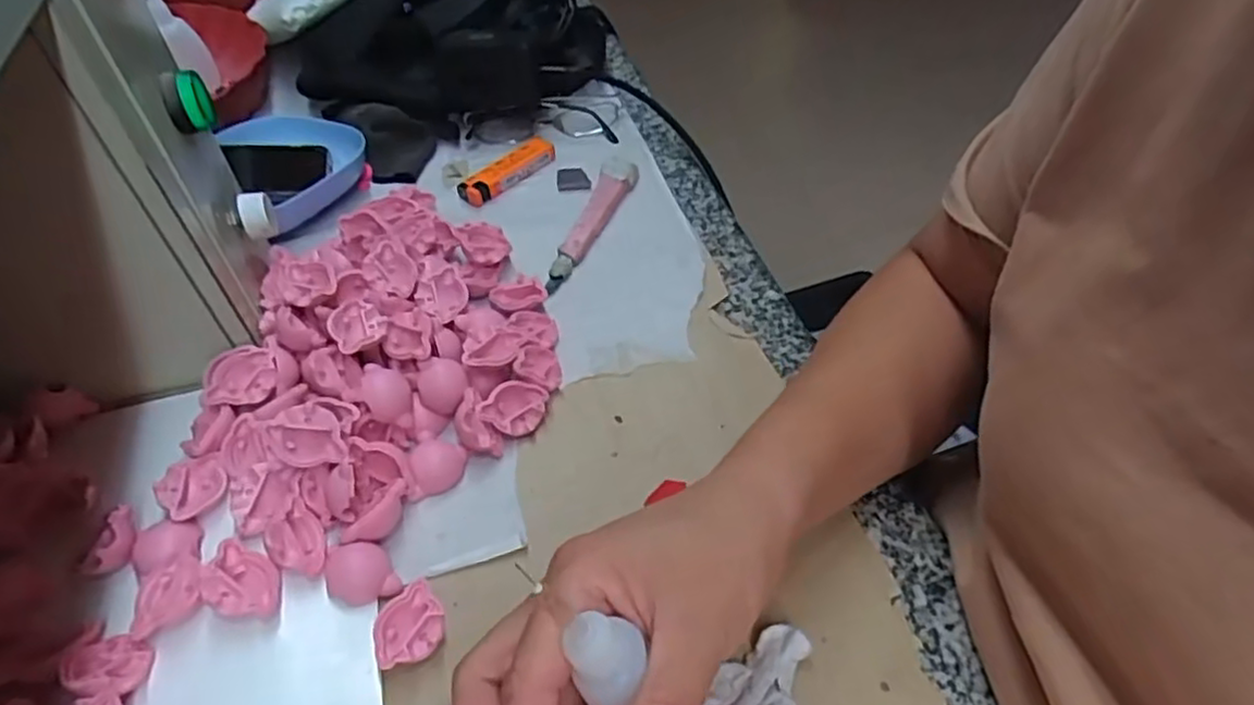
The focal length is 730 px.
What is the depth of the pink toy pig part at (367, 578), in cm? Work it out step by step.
Edges: (325, 579), (400, 579)
Physical size ≈ 3.4 cm
Apparent size = 400 - 325 = 75 px
Distance from the camera = focal length × physical size / apparent size = 730 × 3.4 / 75 = 33.1 cm
